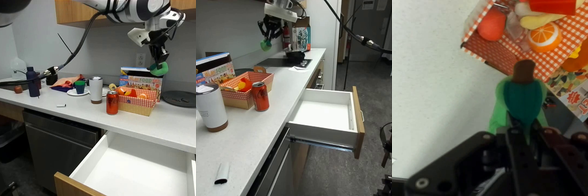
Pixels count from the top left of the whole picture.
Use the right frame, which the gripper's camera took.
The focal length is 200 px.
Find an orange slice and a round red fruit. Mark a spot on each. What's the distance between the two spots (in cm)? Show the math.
Orange slice: at (545, 37), depth ≈ 34.9 cm
Round red fruit: at (491, 24), depth ≈ 32.7 cm
Difference across the image ≈ 9.6 cm
Depth difference = 34.9 − 32.7 = 2.2 cm
Distance = √(difference across the image² + depth difference²) = √(9.6² + 2.2²) = 9.8 cm
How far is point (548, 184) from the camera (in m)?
0.083
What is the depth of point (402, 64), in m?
0.378
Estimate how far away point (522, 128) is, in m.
0.147
